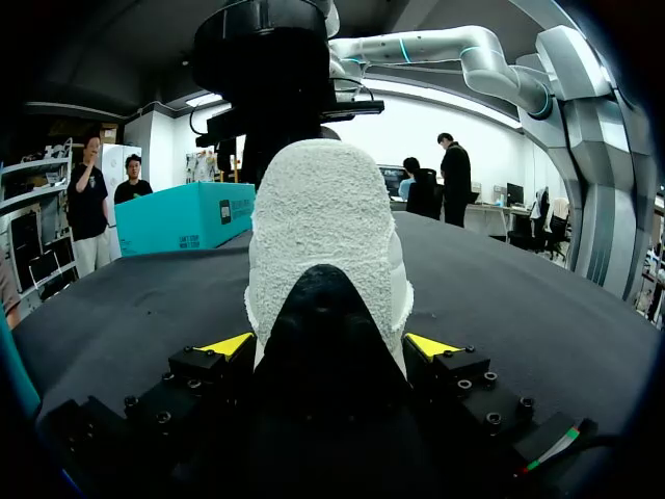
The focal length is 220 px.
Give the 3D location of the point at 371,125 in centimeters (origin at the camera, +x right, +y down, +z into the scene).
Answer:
(61.1, -195.6, 286.4)

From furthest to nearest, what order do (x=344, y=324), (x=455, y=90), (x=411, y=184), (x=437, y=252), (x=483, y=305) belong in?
(x=455, y=90), (x=411, y=184), (x=437, y=252), (x=483, y=305), (x=344, y=324)

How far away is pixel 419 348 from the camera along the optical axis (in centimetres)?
8.5

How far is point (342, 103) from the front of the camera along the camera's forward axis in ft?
0.403

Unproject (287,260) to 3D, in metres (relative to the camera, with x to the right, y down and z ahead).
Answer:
(-0.016, 0.002, 0.082)

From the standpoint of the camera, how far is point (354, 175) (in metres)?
0.084

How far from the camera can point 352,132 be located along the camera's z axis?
9.488 feet

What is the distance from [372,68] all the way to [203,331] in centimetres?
353.4

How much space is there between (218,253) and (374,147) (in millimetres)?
3162

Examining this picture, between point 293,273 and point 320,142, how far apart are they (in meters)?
0.055

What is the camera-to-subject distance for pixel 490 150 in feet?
9.619

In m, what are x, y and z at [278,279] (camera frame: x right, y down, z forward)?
(-0.020, 0.009, 0.082)

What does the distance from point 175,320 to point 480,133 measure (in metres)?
4.555

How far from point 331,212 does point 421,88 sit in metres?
3.520

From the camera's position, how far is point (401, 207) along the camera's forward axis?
7.350 ft

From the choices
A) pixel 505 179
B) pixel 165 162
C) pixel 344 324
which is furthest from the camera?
pixel 505 179

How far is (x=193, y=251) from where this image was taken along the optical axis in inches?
14.31

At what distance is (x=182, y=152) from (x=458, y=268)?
4.112 meters

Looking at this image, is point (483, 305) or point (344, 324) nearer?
point (344, 324)

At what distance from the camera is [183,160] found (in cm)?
284.6

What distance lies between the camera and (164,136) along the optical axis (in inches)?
97.68

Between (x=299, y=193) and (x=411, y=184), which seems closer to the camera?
(x=299, y=193)
